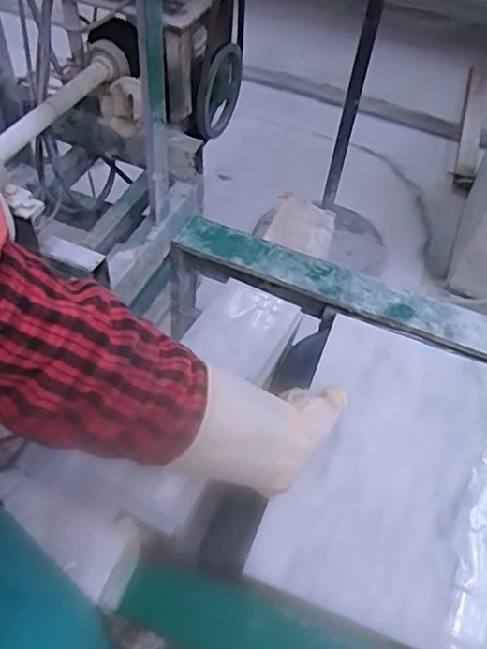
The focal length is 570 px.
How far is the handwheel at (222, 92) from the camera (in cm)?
133.2
